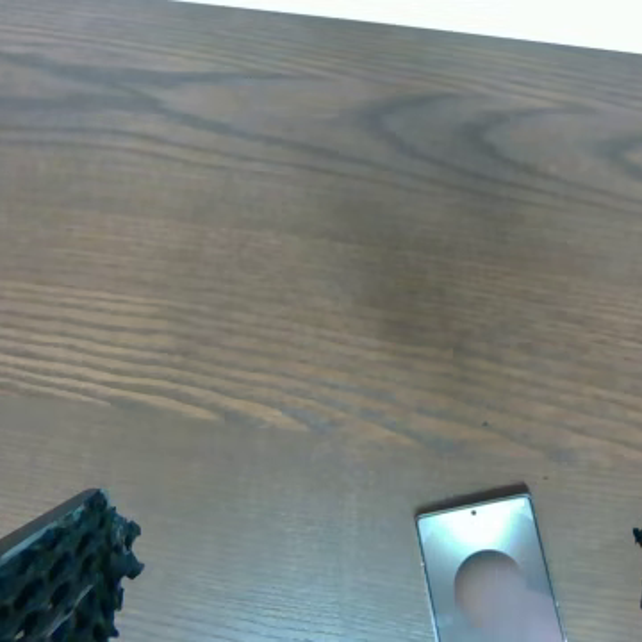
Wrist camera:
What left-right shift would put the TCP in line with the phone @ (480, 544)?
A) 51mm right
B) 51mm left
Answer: A)
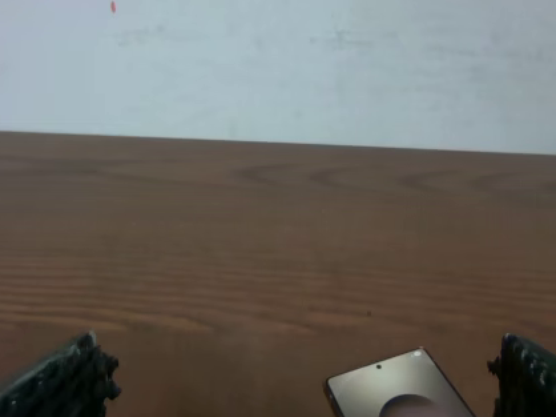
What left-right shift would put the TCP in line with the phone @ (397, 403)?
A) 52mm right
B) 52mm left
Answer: A)
